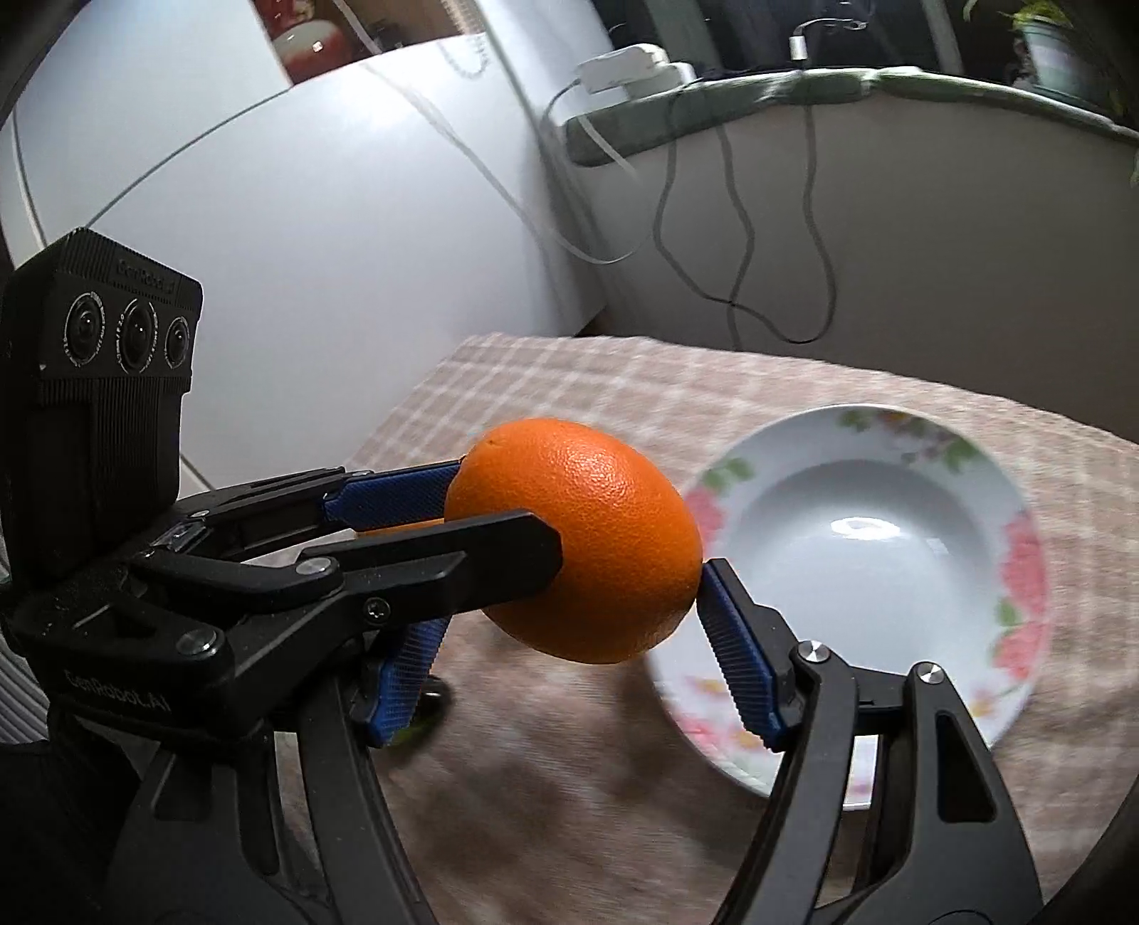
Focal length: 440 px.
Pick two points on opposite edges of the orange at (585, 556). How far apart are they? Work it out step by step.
Real size ≈ 6.9 cm
Edge pixels: (526, 420), (629, 657)
Size in pixels = sqrt((629 - 526)^2 + (657 - 420)^2) = 258 px
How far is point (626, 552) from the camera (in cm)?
9.8
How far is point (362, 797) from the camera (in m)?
0.039
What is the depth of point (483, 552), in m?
0.081
